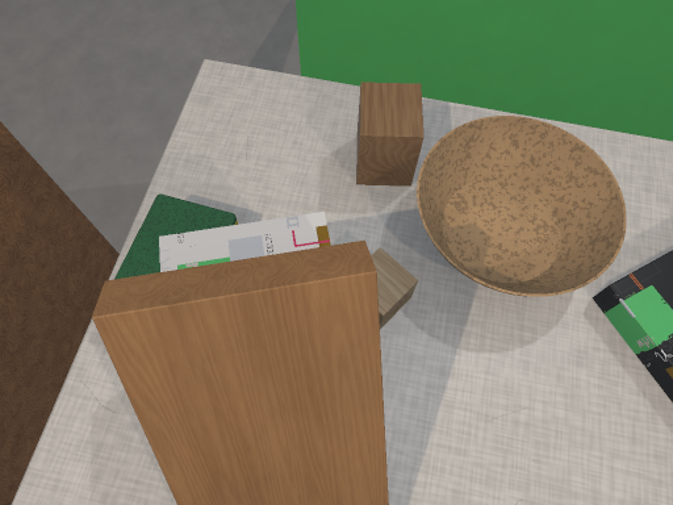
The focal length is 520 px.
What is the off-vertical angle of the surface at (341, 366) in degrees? 32
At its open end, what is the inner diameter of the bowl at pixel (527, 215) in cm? 14
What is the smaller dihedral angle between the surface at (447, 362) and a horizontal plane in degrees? 0
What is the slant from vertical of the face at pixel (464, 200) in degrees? 90
